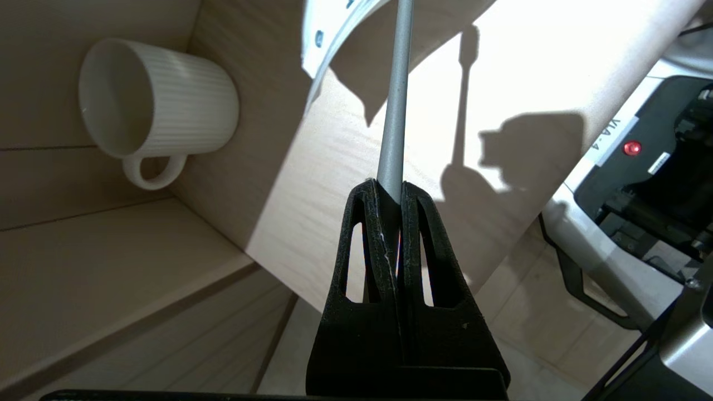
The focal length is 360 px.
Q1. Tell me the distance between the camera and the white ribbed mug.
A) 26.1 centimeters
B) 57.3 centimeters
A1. A

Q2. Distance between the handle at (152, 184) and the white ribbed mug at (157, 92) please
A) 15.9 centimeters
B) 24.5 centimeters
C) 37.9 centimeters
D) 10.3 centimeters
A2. D

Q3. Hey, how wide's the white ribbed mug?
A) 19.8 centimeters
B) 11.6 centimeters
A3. B

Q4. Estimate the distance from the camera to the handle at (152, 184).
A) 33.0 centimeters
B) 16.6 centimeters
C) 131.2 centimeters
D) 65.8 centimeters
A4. A

